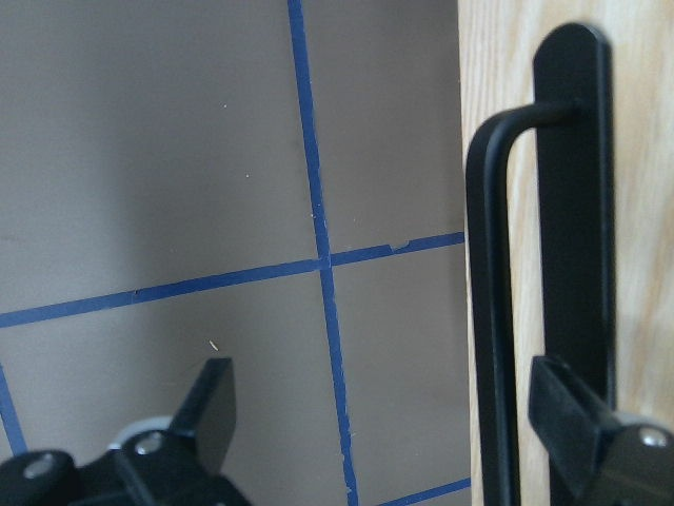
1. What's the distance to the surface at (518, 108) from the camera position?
About 150 mm
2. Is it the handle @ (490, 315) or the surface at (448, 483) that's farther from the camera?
The surface at (448, 483)
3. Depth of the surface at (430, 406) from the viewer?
About 433 mm
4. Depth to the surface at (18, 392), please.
About 346 mm
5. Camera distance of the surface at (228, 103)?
About 336 mm
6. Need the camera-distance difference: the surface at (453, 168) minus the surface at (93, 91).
About 71 mm
